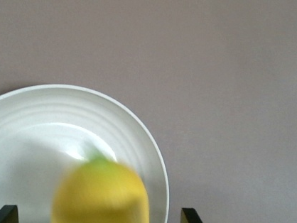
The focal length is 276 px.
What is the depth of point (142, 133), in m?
0.250
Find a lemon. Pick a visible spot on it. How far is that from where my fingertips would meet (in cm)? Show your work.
Where the fingertips would meet: pixel (100, 220), depth ≈ 16.4 cm
Lemon: pixel (98, 219), depth ≈ 17.0 cm
Ahead = object depth - fingertip depth = 17.0 - 16.4 = 0.6 cm
Right of the fingertips ≈ -0.1 cm
Down from the fingertips ≈ 0.1 cm
Straight-line distance = sqrt(ahead^2 + right^2 + down^2) = sqrt(0.6^2 + (-0.1)^2 + 0.1^2) = 0.6 cm
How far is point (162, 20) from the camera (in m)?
0.286
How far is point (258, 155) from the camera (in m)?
0.343
